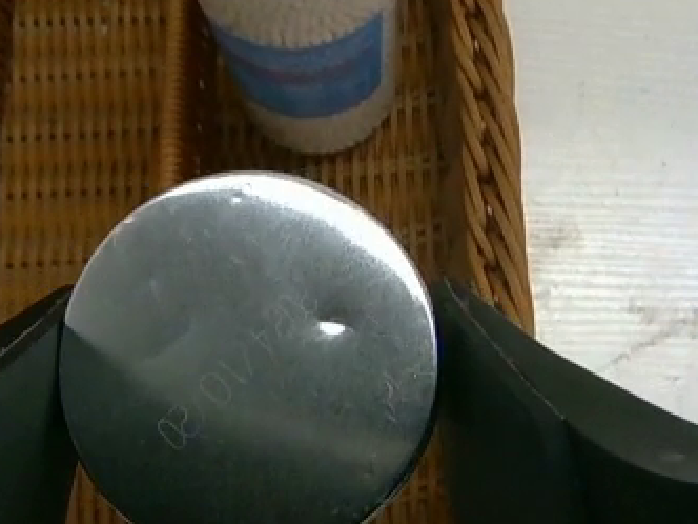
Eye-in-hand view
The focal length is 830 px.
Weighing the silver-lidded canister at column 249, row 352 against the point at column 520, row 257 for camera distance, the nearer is the silver-lidded canister at column 249, row 352.
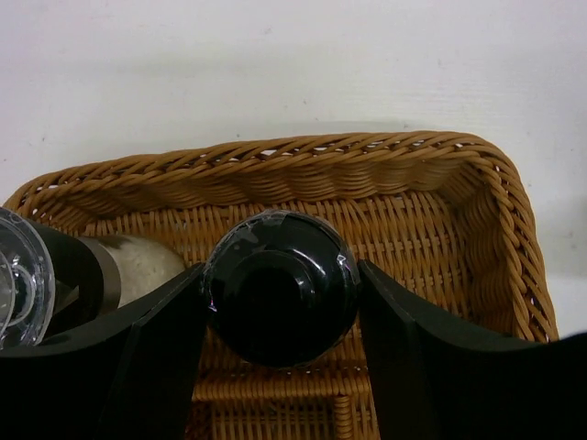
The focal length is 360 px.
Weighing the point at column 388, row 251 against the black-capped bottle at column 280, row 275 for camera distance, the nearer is the black-capped bottle at column 280, row 275.
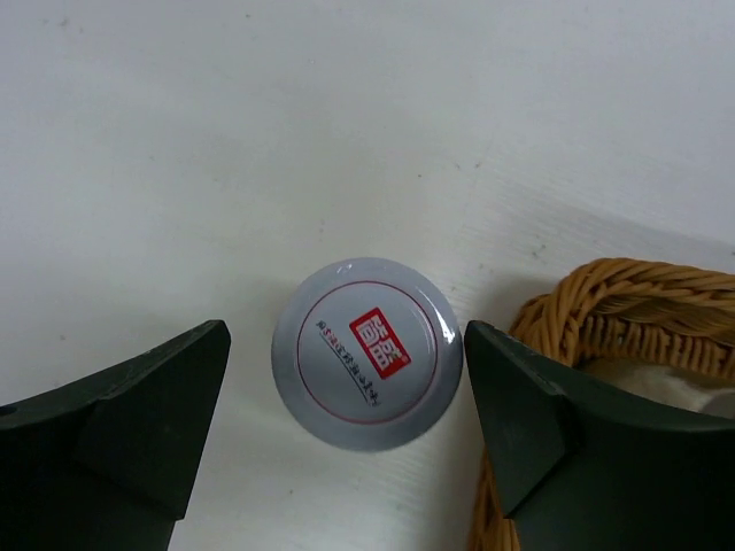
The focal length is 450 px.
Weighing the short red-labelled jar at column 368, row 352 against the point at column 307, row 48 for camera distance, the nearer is the short red-labelled jar at column 368, row 352.
